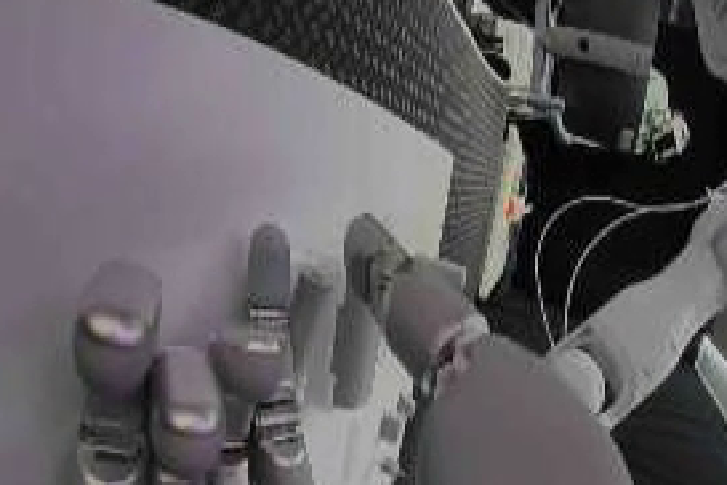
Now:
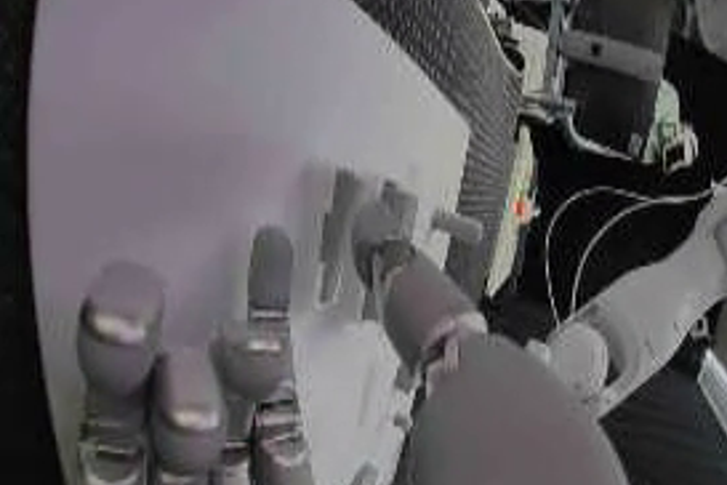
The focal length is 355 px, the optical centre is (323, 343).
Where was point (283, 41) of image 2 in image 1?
[227, 132]
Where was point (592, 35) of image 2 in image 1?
[579, 31]
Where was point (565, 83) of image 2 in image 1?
[553, 81]
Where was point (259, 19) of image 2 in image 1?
[194, 116]
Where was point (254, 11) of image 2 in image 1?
[186, 109]
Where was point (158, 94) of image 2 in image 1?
[76, 249]
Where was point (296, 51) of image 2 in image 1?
[245, 139]
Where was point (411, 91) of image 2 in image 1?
[388, 139]
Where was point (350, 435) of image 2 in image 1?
out of view
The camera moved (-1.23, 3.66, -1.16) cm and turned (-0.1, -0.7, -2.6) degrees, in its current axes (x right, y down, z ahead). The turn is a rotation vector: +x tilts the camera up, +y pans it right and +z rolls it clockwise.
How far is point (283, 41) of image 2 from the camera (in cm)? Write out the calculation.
Match in image 1: (227, 132)
Lens distortion: too large to triangulate
Estimated depth ≈ 11.9 cm
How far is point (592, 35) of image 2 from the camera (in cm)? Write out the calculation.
Match in image 1: (579, 31)
Lens distortion: too large to triangulate
Estimated depth ≈ 76.8 cm
